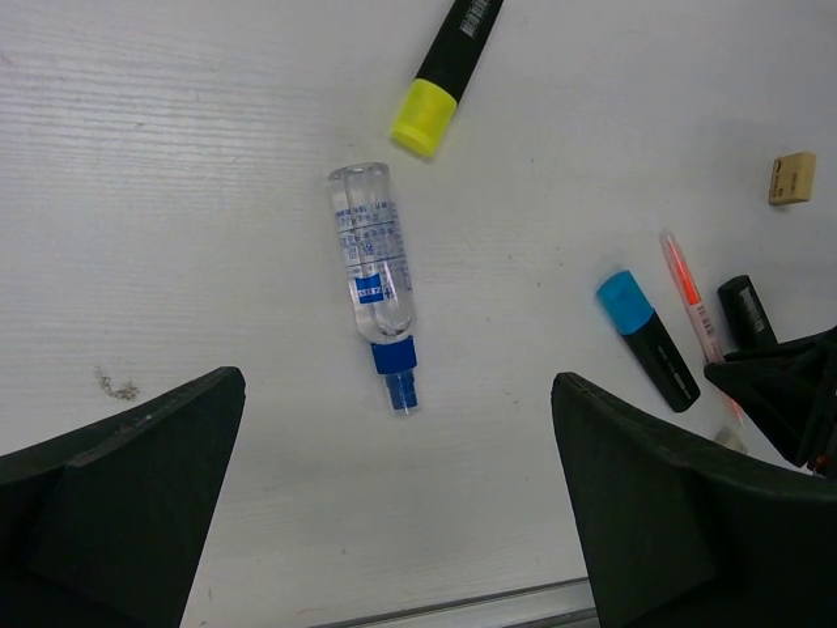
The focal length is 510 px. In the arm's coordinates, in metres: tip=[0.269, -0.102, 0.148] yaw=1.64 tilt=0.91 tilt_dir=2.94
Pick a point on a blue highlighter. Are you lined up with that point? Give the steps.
Blue highlighter: at (641, 327)
Where the gripper would land if lowered straight down: (323, 348)
Offset right in the image ~ 0.193 m
Offset up in the image ~ 0.012 m
Image right, in the arm's axes = (cos(yaw), sin(yaw)) = (cos(1.64), sin(1.64)) = (-0.069, 0.998)
Image up, in the arm's axes = (-sin(yaw), cos(yaw)) = (-0.998, -0.069)
Move = offset right * image right + offset up * image up = 0.193 * (-0.069, 0.998) + 0.012 * (-0.998, -0.069) = (-0.025, 0.192) m
Goal = tip + move = (0.269, -0.102) + (-0.025, 0.192) = (0.244, 0.090) m
Distance to move = sqrt((-0.025)**2 + 0.192**2) = 0.194 m
Lined up (within 0.02 m)? 0.194 >= 0.02, so no
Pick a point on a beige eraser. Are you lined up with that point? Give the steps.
Beige eraser: at (791, 183)
Where the gripper would land if lowered straight down: (323, 348)
Offset right in the image ~ 0.315 m
Offset up in the image ~ 0.109 m
Image right, in the arm's axes = (cos(yaw), sin(yaw)) = (cos(1.64), sin(1.64)) = (-0.069, 0.998)
Image up, in the arm's axes = (-sin(yaw), cos(yaw)) = (-0.998, -0.069)
Move = offset right * image right + offset up * image up = 0.315 * (-0.069, 0.998) + 0.109 * (-0.998, -0.069) = (-0.131, 0.307) m
Goal = tip + move = (0.269, -0.102) + (-0.131, 0.307) = (0.138, 0.205) m
Distance to move = sqrt((-0.131)**2 + 0.307**2) = 0.334 m
Lined up (within 0.02 m)? 0.334 >= 0.02, so no
